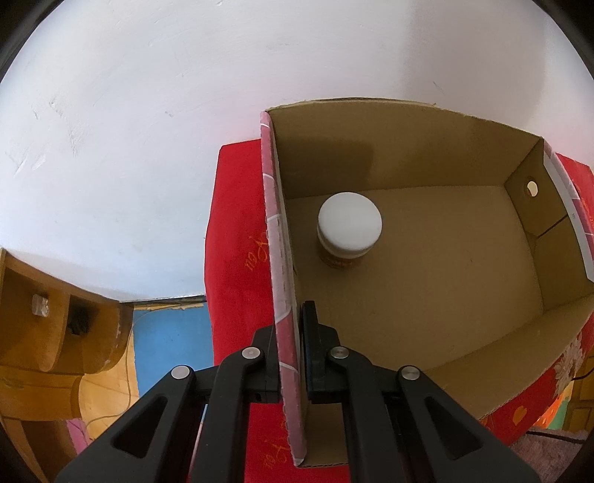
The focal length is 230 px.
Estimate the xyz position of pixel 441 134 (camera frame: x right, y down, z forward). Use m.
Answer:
(0.107, -0.086, 0.127)

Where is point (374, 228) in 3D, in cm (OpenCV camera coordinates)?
(4.5, -1.3, 12.7)

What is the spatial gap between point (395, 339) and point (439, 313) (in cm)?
4.1

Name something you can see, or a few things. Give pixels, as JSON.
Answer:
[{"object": "cardboard box", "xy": [286, 260]}]

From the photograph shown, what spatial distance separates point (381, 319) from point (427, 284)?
4.7 cm

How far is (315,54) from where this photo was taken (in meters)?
0.25

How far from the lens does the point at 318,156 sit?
0.482ft

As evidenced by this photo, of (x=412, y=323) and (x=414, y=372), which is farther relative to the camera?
(x=412, y=323)

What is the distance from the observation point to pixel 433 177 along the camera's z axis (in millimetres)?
169

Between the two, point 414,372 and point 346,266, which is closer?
point 414,372

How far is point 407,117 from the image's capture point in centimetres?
11.7

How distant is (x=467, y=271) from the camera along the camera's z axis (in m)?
0.15

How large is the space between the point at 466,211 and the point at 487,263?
0.05m

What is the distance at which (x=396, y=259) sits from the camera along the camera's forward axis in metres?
0.16

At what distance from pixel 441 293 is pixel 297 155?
149mm

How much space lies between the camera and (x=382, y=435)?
0.130ft

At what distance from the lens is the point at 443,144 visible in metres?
0.14
